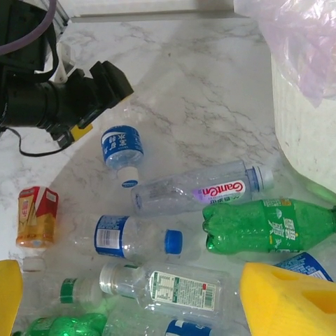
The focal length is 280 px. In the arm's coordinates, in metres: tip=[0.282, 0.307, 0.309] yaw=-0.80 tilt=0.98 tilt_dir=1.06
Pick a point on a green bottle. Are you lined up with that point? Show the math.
Green bottle: pixel (273, 224)
Spot straight below the gripper: (220, 303)
Gap right in the picture ≈ 0.066 m
Gap up in the picture ≈ 0.075 m
Picture right, in the arm's axes = (cos(yaw), sin(yaw)) = (cos(-0.80), sin(-0.80)) = (0.697, -0.717)
Picture up, in the arm's axes = (-sin(yaw), cos(yaw)) = (0.717, 0.697)
Move = gap right × picture right + gap up × picture up = 0.066 × (0.697, -0.717) + 0.075 × (0.717, 0.697) = (0.100, 0.005) m
New position = tip + move = (0.282, 0.307) + (0.100, 0.005) = (0.382, 0.312) m
Length of the move = √(0.100² + 0.005²) = 0.100 m
Lined up (within 0.02 m)? 0.100 ≥ 0.02, so no
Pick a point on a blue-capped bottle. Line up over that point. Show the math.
Blue-capped bottle: pixel (129, 238)
Spot straight below the gripper: (220, 303)
Gap right in the picture ≈ -0.103 m
Gap up in the picture ≈ 0.078 m
Picture right, in the arm's axes = (cos(yaw), sin(yaw)) = (cos(-0.80), sin(-0.80)) = (0.697, -0.717)
Picture up, in the arm's axes = (-sin(yaw), cos(yaw)) = (0.717, 0.697)
Move = gap right × picture right + gap up × picture up = -0.103 × (0.697, -0.717) + 0.078 × (0.717, 0.697) = (-0.016, 0.128) m
New position = tip + move = (0.282, 0.307) + (-0.016, 0.128) = (0.266, 0.435) m
Length of the move = √((-0.016)² + 0.128²) = 0.129 m
Lined up already (within 0.02 m)? 0.129 ≥ 0.02, so no
